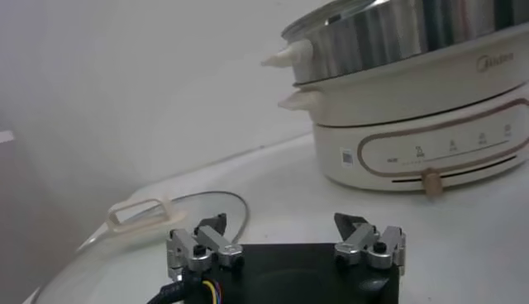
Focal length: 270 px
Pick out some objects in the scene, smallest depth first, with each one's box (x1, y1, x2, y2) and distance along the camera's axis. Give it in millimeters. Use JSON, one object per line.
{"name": "white electric cooker", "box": [263, 0, 529, 196], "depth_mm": 253}
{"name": "glass pot lid", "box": [32, 192, 249, 304], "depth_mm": 350}

